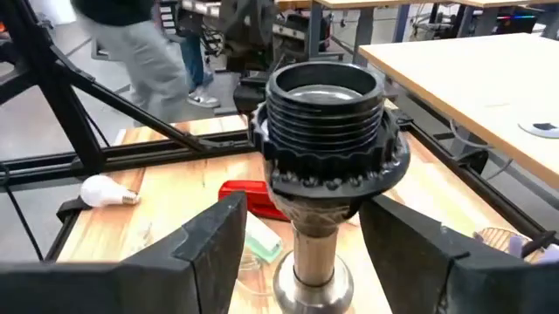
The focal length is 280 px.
[request] Tell me the distance from the viewpoint to the lightbulb located at (105, 190).
[reply] 48.8 cm
[request] What distance separates pixel (223, 87) from the camera?
[reply] 260.5 cm
[request] What's the camera depth reading for pixel (170, 250)?
[reply] 6.1 cm
[request] Camera-to-pixel (485, 211) range?
[reply] 46.8 cm
